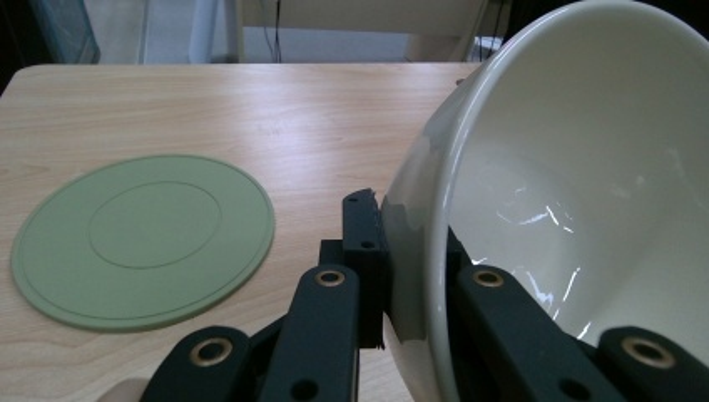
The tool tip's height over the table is 124 mm.
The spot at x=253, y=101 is 0 mm above the table.
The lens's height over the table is 203 mm.
